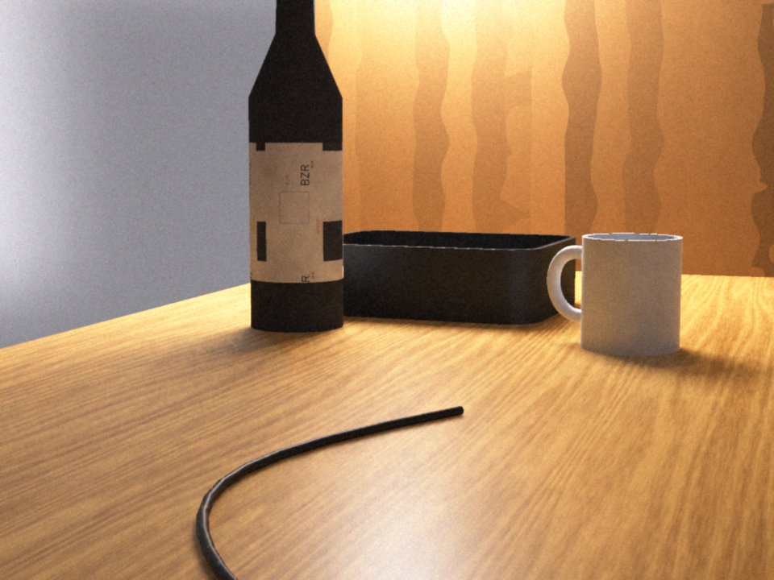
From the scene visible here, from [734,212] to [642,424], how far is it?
80.7 centimetres

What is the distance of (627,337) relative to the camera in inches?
37.19

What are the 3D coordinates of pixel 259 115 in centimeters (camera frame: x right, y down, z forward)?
(-10.1, -13.8, 104.5)

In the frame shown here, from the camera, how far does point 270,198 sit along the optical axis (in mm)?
1045

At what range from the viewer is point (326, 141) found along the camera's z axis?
3.433 ft

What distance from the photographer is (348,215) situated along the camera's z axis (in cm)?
161.0

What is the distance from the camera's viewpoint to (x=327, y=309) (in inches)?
41.81

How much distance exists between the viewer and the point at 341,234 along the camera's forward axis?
107.3 centimetres

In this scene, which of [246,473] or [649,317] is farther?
[649,317]

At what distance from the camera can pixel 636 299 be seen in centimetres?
94.1

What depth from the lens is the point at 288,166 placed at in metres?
1.038

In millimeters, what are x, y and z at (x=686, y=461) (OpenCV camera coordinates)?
(144, 83, 639)

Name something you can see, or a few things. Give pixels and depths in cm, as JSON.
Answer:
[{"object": "mug", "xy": [624, 292], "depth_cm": 94.2}]

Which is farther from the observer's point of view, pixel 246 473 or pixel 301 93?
pixel 301 93

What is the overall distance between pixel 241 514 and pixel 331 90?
561 millimetres

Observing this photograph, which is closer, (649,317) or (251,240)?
(649,317)

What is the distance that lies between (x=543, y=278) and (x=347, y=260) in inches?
6.63

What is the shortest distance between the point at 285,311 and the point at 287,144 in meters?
0.132
